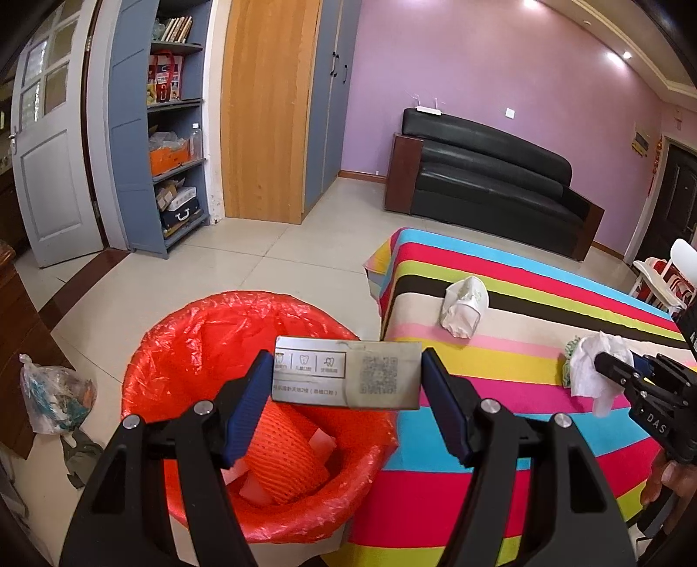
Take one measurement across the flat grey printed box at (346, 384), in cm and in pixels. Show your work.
True size ≈ 2.8 cm
Edge pixels: (345, 408), (348, 340)
Apparent size = sqrt((348 - 345)^2 + (408 - 340)^2) = 68 px
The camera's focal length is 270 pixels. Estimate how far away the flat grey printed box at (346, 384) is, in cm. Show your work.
Depth = focal length * true size / apparent size = 270 * 2.8 / 68 = 11.1 cm
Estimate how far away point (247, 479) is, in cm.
27.8
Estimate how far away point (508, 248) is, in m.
1.604
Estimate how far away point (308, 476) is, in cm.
24.9
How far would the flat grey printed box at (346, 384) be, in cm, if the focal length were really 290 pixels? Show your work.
Depth = focal length * true size / apparent size = 290 * 2.8 / 68 = 11.9 cm
